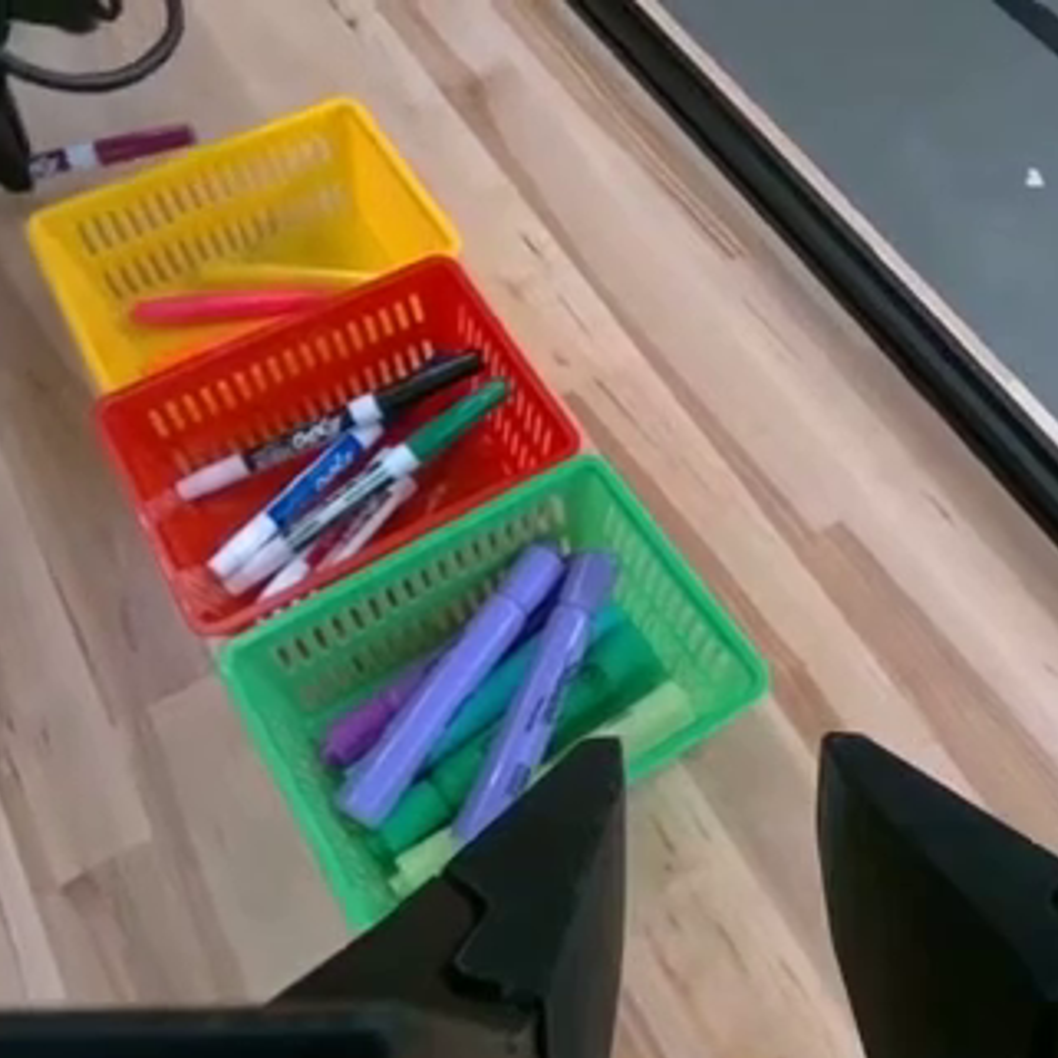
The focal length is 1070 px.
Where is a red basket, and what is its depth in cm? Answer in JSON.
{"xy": [268, 380], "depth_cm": 42.8}
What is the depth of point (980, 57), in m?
1.938
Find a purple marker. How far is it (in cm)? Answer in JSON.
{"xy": [380, 779], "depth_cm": 35.4}
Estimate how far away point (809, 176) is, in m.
0.523
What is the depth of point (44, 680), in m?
0.407
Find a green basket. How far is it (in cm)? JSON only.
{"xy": [341, 641], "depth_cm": 37.9}
